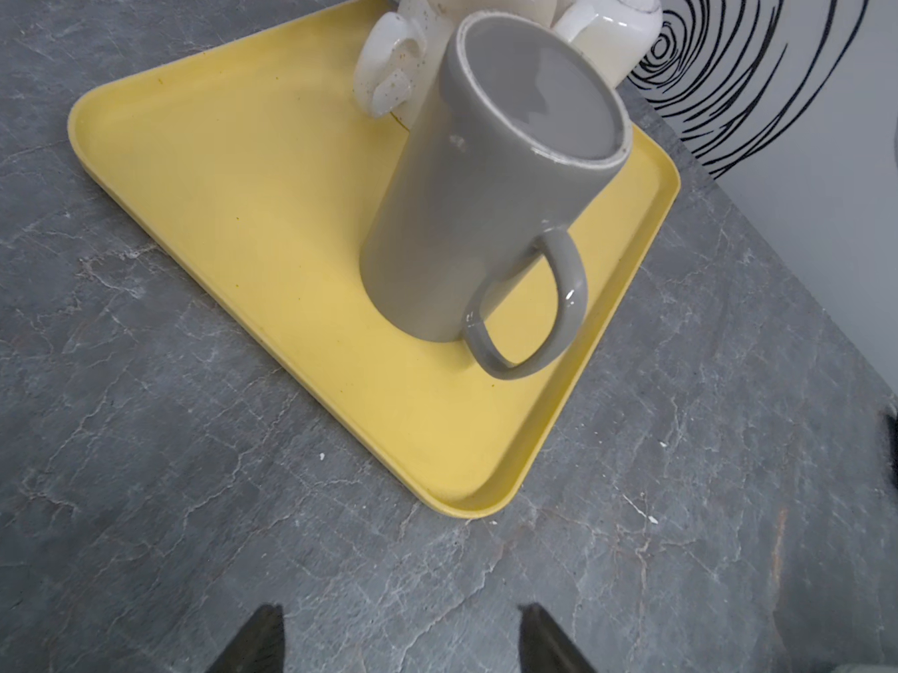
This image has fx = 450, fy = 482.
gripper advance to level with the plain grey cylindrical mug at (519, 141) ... 0.101 m.
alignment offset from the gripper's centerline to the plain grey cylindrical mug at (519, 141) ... Right 0.041 m, up 0.084 m.
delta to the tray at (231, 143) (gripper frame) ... Left 0.090 m, up 0.081 m, forward 0.209 m.
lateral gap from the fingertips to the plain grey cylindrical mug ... Right 0.041 m.
